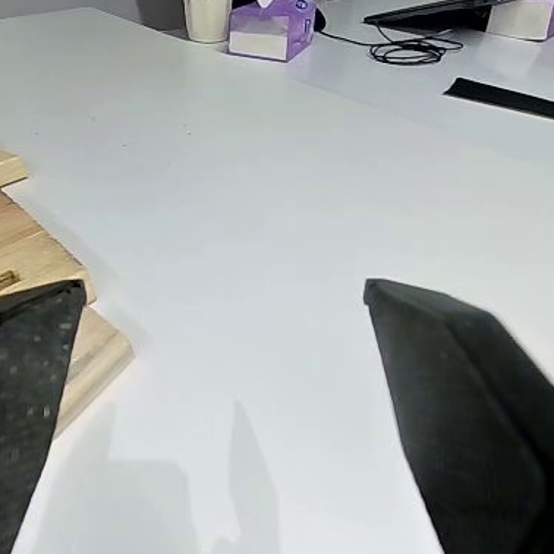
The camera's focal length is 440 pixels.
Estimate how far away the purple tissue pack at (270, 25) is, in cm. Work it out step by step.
True size ~ 12.6 cm
Edge pixels: (230, 21), (313, 31)
Size in the image = sqrt((313 - 230)**2 + (31 - 21)**2) = 84 px
Depth = focal length * true size / size in the image = 440 * 12.6 / 84 = 66.0 cm
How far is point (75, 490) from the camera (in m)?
0.186
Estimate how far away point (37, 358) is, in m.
0.082
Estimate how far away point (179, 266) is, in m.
0.297
